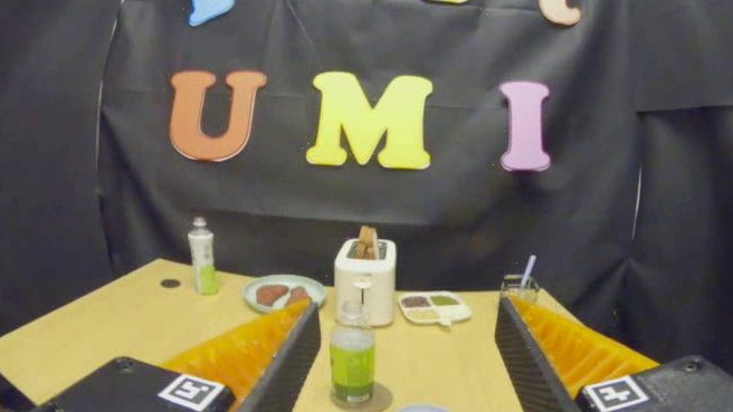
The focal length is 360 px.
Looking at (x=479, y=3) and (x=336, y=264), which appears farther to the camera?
(x=479, y=3)

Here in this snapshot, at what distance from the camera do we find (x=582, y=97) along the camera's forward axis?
935 millimetres

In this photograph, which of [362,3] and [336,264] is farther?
[362,3]

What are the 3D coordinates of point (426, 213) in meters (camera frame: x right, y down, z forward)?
(0.162, 0.026, 0.980)

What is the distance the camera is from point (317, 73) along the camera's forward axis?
976 mm

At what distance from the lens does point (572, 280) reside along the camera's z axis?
99.6 cm

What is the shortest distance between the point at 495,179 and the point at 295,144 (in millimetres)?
575

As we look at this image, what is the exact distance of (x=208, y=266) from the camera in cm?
79.8

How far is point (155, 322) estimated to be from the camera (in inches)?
24.54

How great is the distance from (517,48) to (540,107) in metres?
0.227

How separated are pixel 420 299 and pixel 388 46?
81.1 cm

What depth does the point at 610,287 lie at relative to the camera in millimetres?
1000

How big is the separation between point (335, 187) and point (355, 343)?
60.4 centimetres

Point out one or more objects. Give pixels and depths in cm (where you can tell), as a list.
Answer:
- plate (284, 294): 82.5 cm
- clear glass (521, 288)
- white toaster (365, 280): 71.7 cm
- round brown coaster (373, 405): 46.4 cm
- small divided tray (435, 307): 80.4 cm
- light wooden table (83, 332)

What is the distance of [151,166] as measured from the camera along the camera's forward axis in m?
0.967

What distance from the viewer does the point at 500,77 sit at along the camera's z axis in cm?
94.6

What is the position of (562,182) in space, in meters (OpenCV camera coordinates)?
(0.585, -0.067, 0.967)
